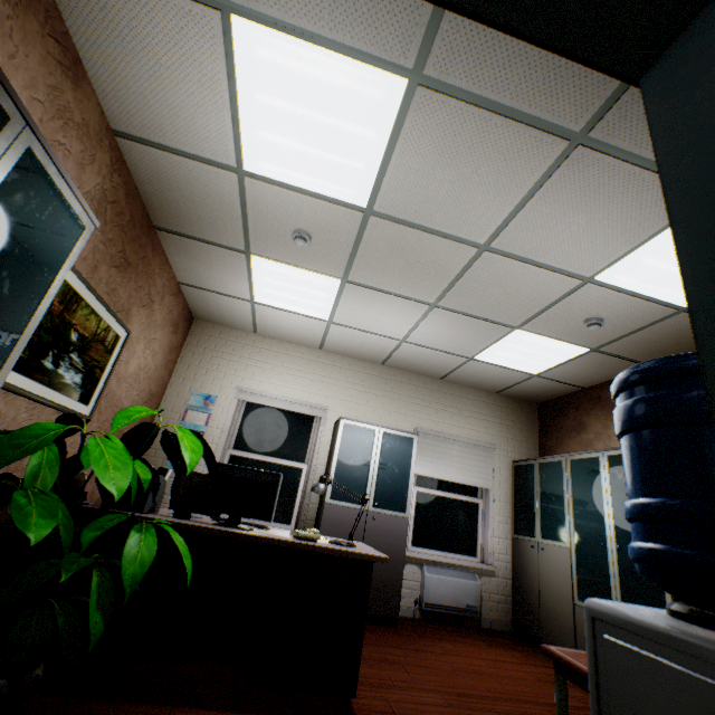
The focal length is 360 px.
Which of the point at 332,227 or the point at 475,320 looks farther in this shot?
the point at 475,320

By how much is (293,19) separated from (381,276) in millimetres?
2070

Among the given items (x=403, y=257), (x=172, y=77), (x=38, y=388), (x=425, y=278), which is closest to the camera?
(x=172, y=77)

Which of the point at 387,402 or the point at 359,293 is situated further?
the point at 387,402

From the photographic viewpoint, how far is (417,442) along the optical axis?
5.34 m

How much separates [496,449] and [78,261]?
5619mm

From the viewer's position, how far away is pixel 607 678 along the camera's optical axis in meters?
0.68

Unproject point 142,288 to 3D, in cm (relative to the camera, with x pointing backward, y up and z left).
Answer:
(-352, 68, 212)

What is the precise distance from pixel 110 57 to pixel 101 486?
2.58m

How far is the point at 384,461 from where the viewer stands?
4.63m

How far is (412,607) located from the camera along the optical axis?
461 cm

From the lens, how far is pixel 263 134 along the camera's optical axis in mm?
2365

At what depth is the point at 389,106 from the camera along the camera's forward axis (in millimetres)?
2068

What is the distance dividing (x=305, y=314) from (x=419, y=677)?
3738 mm

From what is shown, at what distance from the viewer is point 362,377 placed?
5.56 m

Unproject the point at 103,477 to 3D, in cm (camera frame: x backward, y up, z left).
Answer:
(-157, -53, 111)

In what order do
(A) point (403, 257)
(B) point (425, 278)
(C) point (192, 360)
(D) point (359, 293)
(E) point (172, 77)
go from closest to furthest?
(E) point (172, 77) → (A) point (403, 257) → (B) point (425, 278) → (D) point (359, 293) → (C) point (192, 360)

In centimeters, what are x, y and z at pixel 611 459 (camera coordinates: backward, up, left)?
(-387, -111, -275)

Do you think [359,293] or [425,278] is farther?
[359,293]

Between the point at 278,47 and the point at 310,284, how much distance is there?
7.20ft

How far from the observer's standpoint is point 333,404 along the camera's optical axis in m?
5.30

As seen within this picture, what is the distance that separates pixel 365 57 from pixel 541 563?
17.7 feet

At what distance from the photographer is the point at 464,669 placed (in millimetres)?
3199
